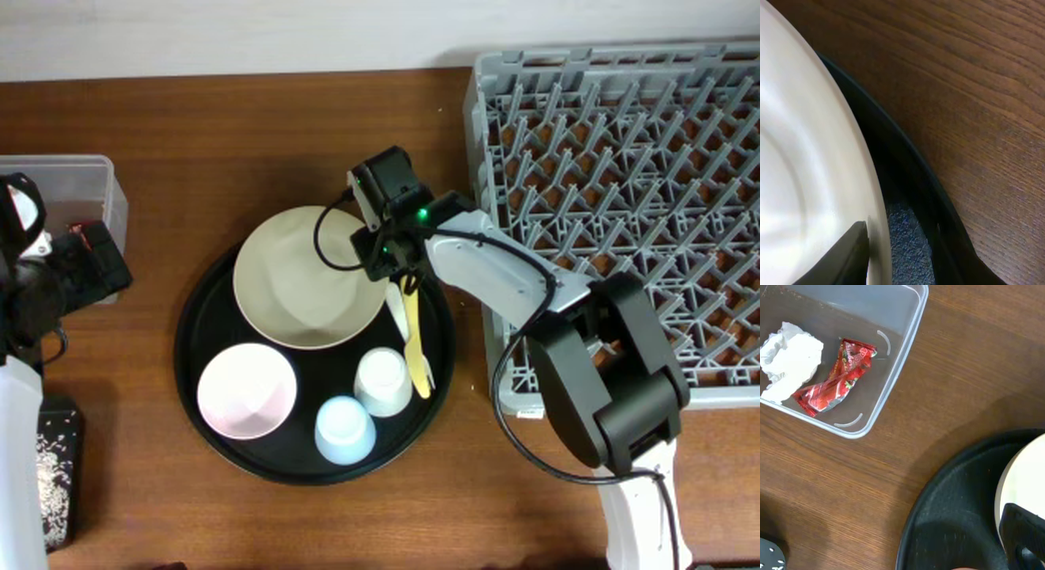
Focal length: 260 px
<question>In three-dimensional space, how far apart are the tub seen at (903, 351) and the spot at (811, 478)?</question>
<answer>20.7 cm</answer>
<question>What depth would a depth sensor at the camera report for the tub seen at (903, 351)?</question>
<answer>35.4 cm</answer>
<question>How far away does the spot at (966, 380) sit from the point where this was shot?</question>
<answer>36.1 cm</answer>
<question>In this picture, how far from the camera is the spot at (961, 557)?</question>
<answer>31.1 cm</answer>
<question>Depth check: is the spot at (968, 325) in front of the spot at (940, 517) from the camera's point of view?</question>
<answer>Nope</answer>
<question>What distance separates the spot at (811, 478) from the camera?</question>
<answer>30.6 cm</answer>
